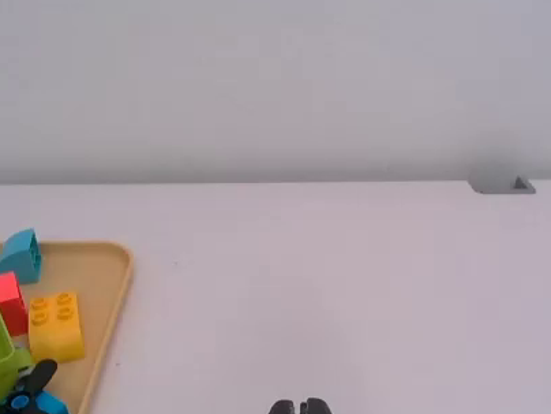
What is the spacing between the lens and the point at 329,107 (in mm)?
561

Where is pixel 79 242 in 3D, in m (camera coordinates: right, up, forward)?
(-0.165, -0.030, 0.452)

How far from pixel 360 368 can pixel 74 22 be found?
414mm

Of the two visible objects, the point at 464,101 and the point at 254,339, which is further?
the point at 464,101

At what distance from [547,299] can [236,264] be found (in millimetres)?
247

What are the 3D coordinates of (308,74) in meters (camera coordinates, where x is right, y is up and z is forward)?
(0.034, 0.133, 0.545)

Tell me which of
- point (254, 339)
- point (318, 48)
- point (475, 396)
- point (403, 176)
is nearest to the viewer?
point (475, 396)

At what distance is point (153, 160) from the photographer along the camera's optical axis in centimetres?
58.9

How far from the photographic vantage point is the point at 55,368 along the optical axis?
1.028ft

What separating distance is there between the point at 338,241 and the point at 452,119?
0.678ft

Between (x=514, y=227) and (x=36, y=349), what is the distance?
0.41 m

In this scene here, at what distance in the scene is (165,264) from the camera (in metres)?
0.44

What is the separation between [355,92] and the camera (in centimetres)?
55.4

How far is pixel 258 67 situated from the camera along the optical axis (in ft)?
1.78

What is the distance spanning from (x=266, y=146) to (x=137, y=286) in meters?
0.23

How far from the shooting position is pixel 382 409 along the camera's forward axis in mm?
314

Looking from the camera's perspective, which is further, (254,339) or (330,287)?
(330,287)

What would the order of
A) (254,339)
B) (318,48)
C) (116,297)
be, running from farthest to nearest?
(318,48) > (116,297) > (254,339)

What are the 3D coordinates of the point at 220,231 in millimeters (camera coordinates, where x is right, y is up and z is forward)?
(-49, -23, 483)

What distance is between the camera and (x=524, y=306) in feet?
1.29

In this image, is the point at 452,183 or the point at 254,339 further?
the point at 452,183

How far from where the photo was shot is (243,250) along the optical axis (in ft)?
1.50

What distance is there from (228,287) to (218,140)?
212 millimetres
